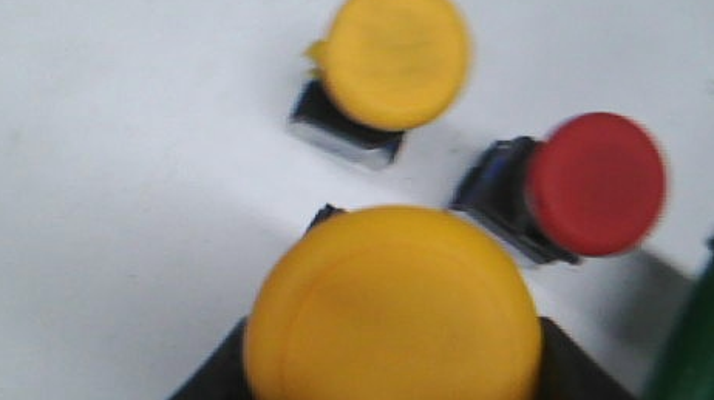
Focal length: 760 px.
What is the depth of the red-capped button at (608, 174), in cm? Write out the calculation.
True size ≈ 3.8 cm
Endpoints: (547, 235), (648, 135)
Size in pixels = √((648 − 547)² + (235 − 135)²) = 142 px
Depth = focal length × true size / size in pixels = 760 × 3.8 / 142 = 20.3 cm
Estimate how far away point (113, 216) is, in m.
0.239
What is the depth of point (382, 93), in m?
0.184
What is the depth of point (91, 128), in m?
0.240
